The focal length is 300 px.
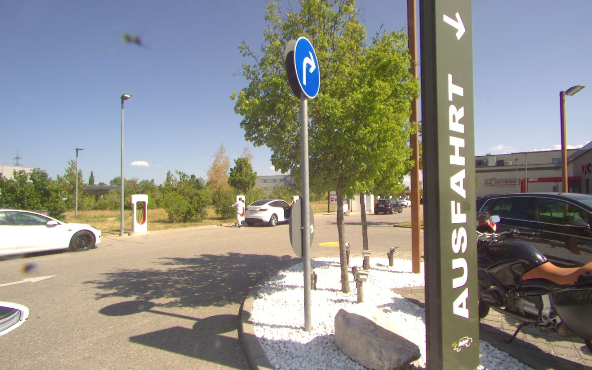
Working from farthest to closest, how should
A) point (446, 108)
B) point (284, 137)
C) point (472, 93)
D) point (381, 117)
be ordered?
1. point (284, 137)
2. point (381, 117)
3. point (472, 93)
4. point (446, 108)

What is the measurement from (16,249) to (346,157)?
32.9 ft

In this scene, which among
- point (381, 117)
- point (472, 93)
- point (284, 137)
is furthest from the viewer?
point (284, 137)

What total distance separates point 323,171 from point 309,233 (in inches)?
396

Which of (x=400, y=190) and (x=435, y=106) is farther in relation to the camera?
(x=400, y=190)

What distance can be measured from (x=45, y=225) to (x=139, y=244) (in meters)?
2.81

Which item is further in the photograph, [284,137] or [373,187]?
[373,187]

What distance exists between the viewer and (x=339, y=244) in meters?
9.91

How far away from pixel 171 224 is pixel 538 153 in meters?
67.3

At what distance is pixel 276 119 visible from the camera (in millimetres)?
4362

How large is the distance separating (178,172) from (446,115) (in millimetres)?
45964

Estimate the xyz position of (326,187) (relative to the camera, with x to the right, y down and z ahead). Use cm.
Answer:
(40, -5, 398)

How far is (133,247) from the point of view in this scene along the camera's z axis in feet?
34.6

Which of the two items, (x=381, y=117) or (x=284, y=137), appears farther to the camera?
(x=284, y=137)

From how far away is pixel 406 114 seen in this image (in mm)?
4361

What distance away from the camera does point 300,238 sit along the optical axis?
39.5 ft

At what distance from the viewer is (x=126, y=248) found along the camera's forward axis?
10.2 m

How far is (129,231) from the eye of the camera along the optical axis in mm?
14529

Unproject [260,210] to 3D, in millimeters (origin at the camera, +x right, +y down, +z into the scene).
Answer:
(-2143, 1152, 18129)

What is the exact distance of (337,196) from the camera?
4508 mm

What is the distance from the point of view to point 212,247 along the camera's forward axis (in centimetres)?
998

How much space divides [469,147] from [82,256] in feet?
32.8

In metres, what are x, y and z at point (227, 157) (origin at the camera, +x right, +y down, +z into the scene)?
(-10.28, -4.75, 45.21)
